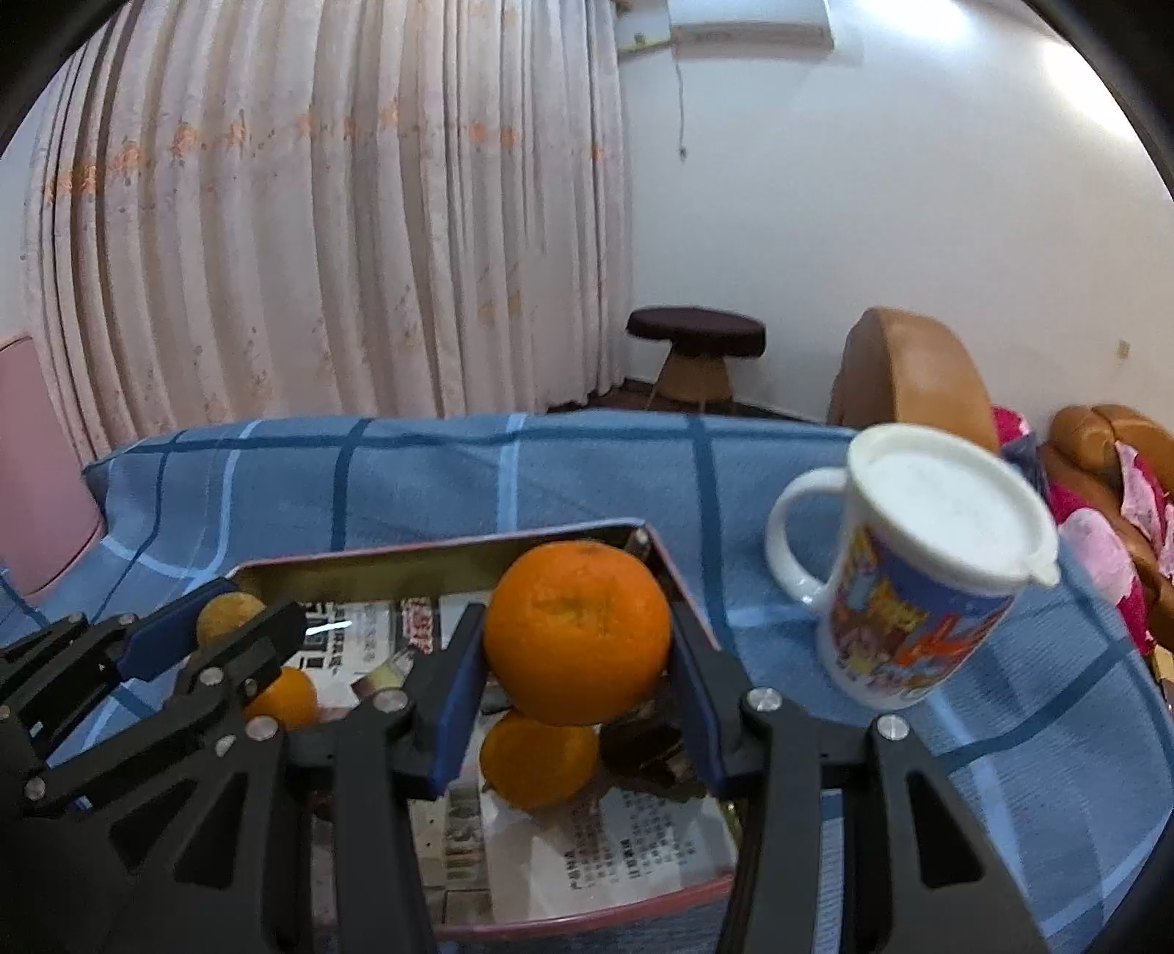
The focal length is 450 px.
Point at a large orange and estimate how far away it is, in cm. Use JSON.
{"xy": [577, 621], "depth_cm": 9.4}
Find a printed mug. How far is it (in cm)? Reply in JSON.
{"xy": [943, 531], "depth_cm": 10.8}
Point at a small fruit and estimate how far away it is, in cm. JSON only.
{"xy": [532, 763], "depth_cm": 11.9}
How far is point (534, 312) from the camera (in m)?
1.77
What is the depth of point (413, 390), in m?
1.33
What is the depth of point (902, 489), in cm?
12.8
